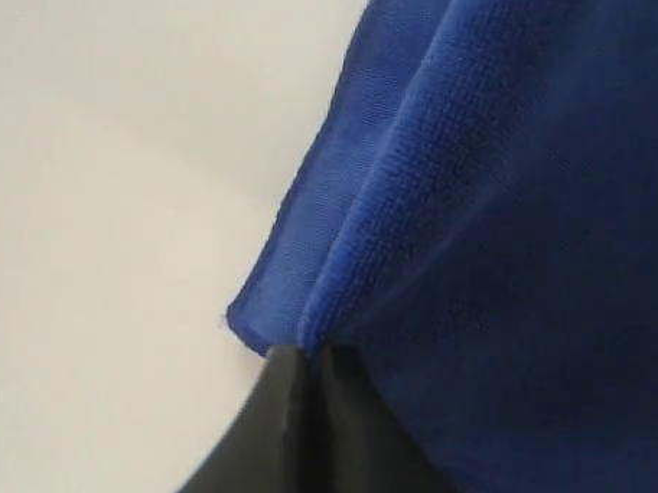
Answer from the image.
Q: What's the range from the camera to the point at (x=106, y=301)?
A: 0.297 m
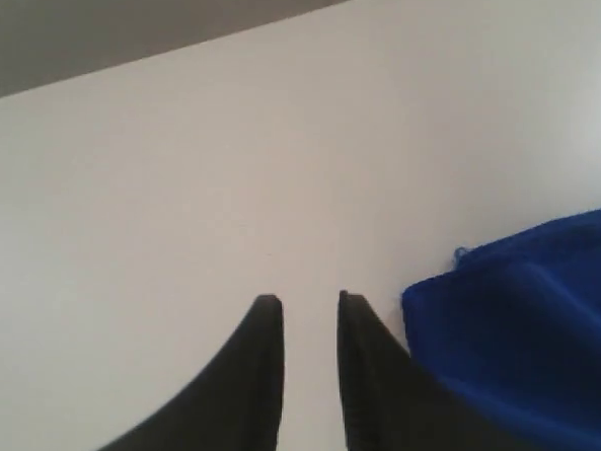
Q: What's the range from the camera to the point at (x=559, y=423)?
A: 0.216 m
